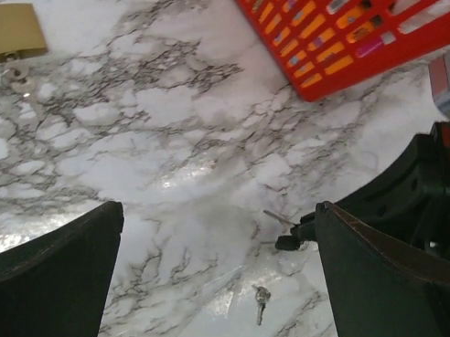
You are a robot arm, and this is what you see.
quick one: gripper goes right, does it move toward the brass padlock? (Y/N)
N
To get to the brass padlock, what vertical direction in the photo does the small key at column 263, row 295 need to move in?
up
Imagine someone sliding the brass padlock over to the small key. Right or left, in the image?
right
